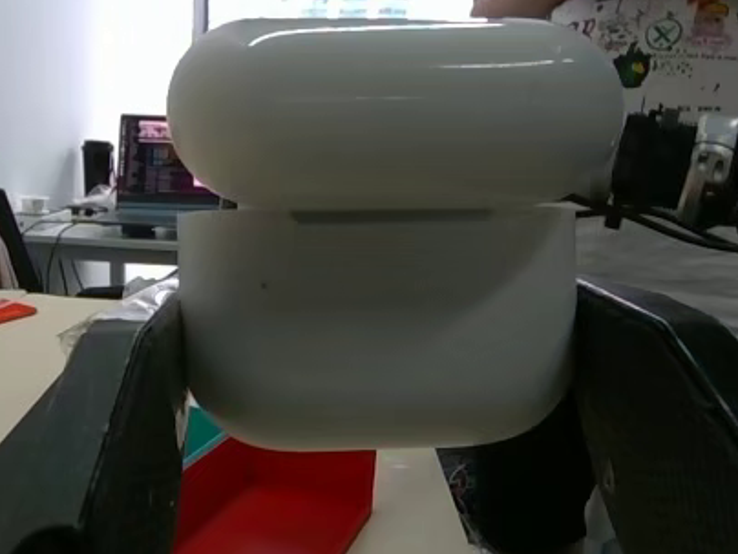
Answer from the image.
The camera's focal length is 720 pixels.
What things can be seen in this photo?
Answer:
There is a glossy white case between two dark gripper fingers, a red tray, an open laptop on a desk, some cables and some clear plastic.
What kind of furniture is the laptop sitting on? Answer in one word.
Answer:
Desk
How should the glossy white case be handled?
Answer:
Grip it gently by its sides so that its smooth surface doesn't slip or get scratched.
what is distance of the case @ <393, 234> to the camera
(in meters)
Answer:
around 0.088 m
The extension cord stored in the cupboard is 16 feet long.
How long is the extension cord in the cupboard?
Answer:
16 feet
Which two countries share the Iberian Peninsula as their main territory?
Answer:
Spain and Portugal make up most of the Iberian Peninsula.
